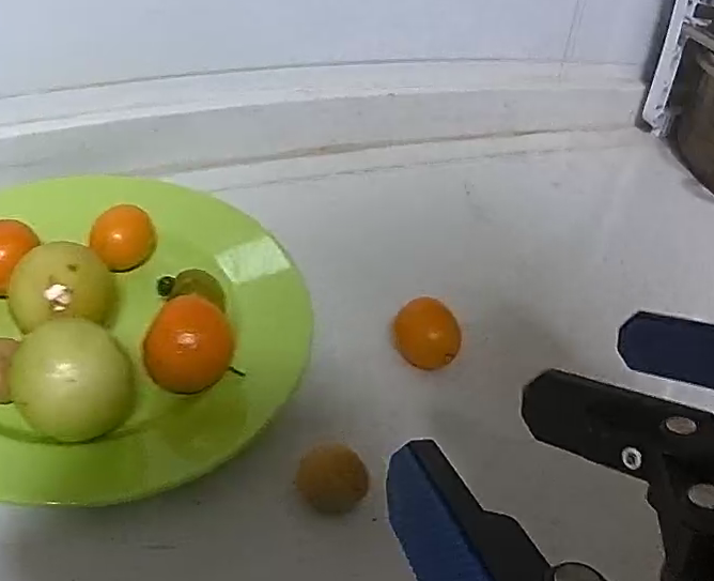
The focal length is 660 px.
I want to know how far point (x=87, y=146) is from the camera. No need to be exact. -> Around 37 cm
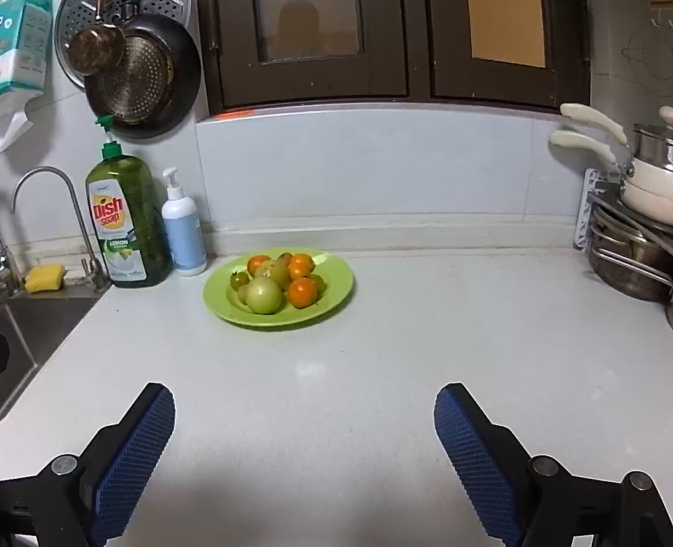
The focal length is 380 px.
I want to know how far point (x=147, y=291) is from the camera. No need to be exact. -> Around 57 cm
